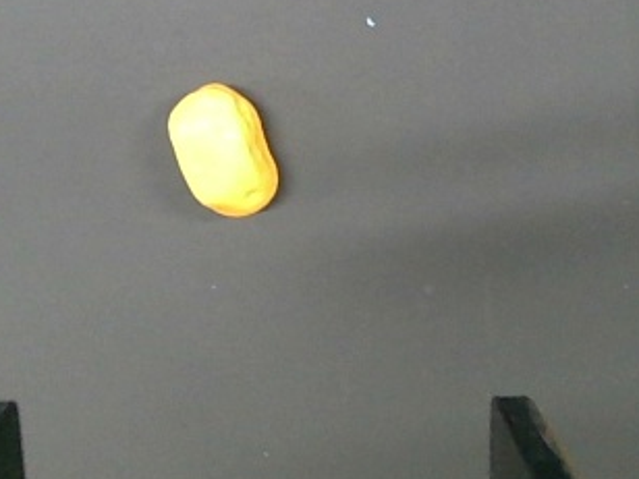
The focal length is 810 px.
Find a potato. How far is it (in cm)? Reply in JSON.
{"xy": [223, 152], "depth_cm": 52.6}
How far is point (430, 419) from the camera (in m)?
0.610
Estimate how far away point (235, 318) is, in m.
0.596
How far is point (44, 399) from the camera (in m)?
0.608
